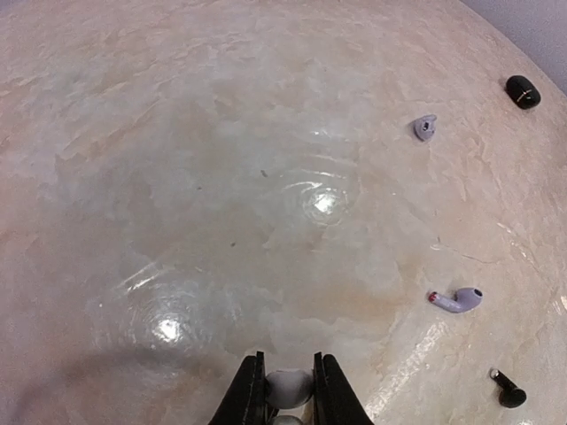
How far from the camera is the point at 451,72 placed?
0.897 ft

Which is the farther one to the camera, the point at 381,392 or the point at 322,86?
the point at 322,86

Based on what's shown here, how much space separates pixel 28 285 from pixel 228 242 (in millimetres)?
113

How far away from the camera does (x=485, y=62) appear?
1.021ft

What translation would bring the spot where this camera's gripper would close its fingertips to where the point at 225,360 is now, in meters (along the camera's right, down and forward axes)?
(-0.028, 0.016, 0.035)

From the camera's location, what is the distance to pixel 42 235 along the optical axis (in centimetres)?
13.5

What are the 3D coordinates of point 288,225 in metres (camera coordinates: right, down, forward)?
(0.002, 0.006, 0.164)

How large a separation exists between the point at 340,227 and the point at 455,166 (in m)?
0.114

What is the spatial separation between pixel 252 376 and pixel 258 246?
8.1 cm

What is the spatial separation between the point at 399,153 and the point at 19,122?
27.3cm

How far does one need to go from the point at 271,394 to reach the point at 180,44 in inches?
9.59

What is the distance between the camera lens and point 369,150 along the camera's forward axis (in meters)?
0.198

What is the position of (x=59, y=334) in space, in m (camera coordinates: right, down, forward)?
(-0.109, 0.059, 0.117)

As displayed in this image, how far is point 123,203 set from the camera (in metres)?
0.153

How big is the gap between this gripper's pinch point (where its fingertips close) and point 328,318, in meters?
0.056

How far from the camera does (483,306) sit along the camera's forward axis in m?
0.163

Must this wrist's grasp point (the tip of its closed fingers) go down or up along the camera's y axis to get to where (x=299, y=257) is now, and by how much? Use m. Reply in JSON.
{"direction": "up", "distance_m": 0.028}

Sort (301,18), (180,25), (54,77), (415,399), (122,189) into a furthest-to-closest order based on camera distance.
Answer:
(301,18)
(180,25)
(54,77)
(122,189)
(415,399)

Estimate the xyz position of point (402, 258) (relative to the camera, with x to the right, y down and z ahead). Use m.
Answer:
(0.067, 0.026, 0.168)

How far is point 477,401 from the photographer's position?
136mm

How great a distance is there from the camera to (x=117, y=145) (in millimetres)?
167

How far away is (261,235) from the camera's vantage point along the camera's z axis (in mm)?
159

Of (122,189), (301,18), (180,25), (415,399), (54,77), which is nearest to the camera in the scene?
(415,399)

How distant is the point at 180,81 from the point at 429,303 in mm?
213

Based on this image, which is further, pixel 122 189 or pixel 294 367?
pixel 122 189

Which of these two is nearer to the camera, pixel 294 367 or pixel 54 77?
pixel 294 367

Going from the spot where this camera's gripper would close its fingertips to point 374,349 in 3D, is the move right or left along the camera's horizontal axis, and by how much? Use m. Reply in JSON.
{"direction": "right", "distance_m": 0.044}
